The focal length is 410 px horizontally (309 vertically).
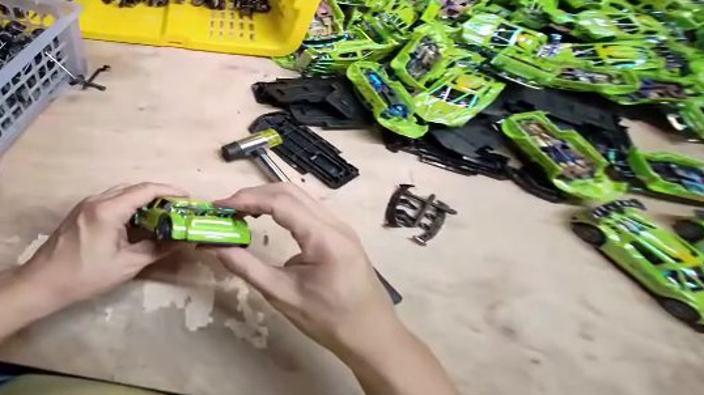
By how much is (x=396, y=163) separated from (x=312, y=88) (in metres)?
0.138

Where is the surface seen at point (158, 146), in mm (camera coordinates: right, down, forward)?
(-185, -55, 412)

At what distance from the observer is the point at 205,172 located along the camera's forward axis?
0.427 meters

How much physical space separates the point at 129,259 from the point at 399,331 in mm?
164

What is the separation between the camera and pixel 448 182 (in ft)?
1.751

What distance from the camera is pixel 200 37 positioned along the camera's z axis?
19.26 inches

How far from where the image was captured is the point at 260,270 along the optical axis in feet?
0.934

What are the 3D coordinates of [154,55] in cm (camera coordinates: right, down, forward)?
(-22.6, -22.7, 46.4)

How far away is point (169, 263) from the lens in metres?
0.377

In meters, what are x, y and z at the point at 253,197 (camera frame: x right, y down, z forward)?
(-0.055, 0.005, 0.274)

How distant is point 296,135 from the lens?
48.6cm

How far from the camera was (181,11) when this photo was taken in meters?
0.498

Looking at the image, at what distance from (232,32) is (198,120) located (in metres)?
0.200

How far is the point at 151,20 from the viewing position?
0.495m

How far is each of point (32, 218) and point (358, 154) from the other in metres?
0.352

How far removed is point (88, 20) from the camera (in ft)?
1.487
